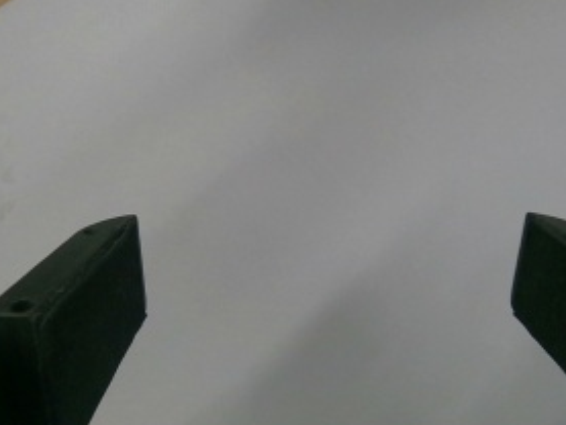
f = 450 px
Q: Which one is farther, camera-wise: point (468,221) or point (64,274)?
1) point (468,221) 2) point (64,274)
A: 1
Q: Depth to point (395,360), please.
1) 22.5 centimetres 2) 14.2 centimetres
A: 2
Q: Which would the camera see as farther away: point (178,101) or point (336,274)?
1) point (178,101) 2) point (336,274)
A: 1
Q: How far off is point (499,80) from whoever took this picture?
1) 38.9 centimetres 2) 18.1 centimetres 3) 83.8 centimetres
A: 2
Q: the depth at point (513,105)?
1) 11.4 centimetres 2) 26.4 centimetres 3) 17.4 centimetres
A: 3
